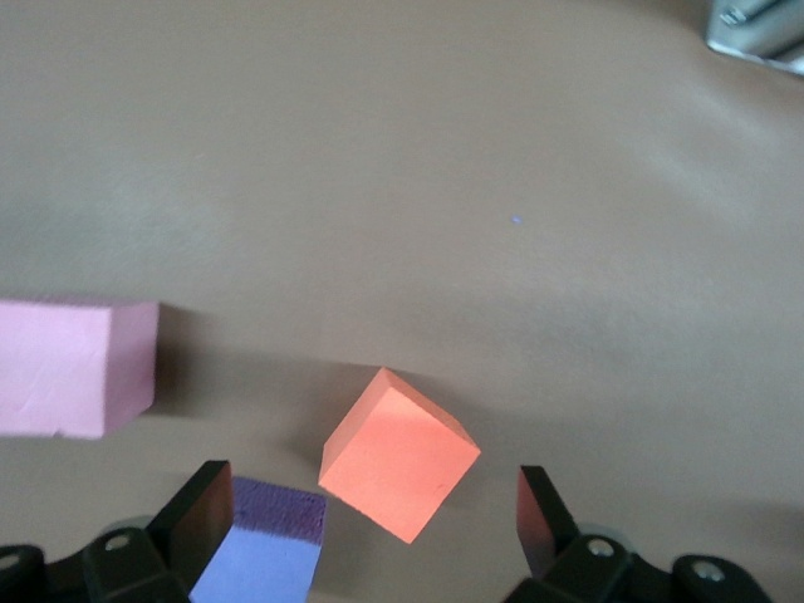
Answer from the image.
> The purple block @ (266, 558) - right of the hand or not? Return a boolean.
false
> Is the fingertip distance to the orange block @ (397, 452) shorter than 1in? Return a boolean.
false
> Compute the lateral displacement of the pink block @ (77, 357) from the center of the fingertips. Use inches.
left: 5.8
> How deep is the purple block @ (266, 558) relative to the fingertips, in the gripper's pointing direction, in inches? Just the number.
3.0
